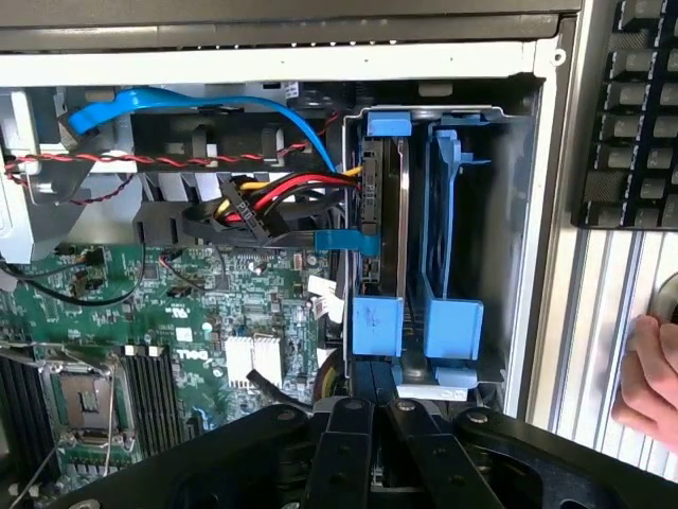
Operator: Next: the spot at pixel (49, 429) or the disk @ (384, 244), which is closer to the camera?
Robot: The disk @ (384, 244).
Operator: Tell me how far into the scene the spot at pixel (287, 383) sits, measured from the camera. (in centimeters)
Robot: Roughly 35.0cm.
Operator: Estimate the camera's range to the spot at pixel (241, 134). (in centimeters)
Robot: Roughly 21.2cm.
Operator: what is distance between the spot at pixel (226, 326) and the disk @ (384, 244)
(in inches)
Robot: Roughly 8.3in.
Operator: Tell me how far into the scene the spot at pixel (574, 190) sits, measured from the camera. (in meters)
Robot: Roughly 0.301m.
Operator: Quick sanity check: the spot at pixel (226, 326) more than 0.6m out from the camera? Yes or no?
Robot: No.
